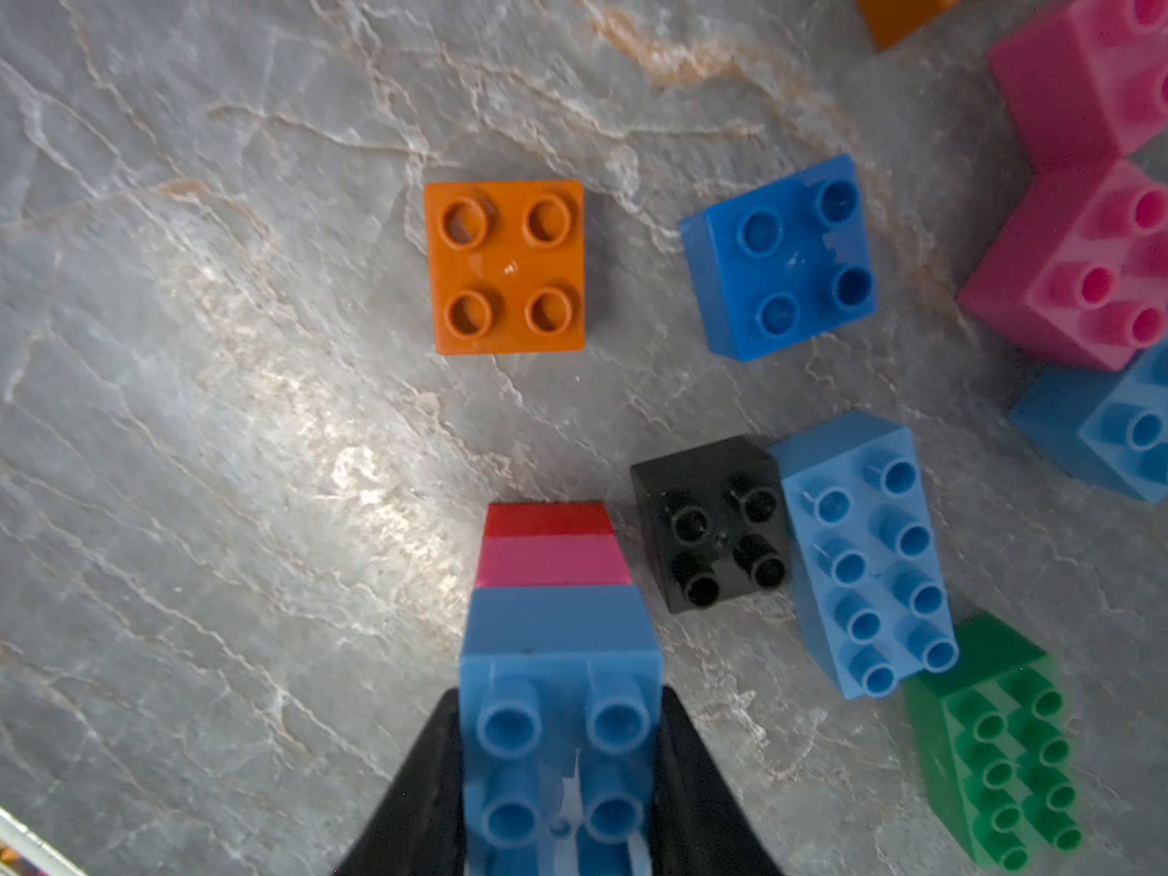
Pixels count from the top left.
<question>which direction does the orange square at x=505, y=232 need to be dragged to reach the dark blue square lego brick at x=779, y=259, right or left?</question>
<answer>right</answer>
<question>The black square at x=709, y=491 stays where it is. Does the dark blue square lego brick at x=779, y=259 need to move up or down in the image to get there?</question>
<answer>down</answer>
<question>Taking the orange square at x=505, y=232 as the starting point, is the black square at x=709, y=491 up or down in the frame?</question>
<answer>down</answer>
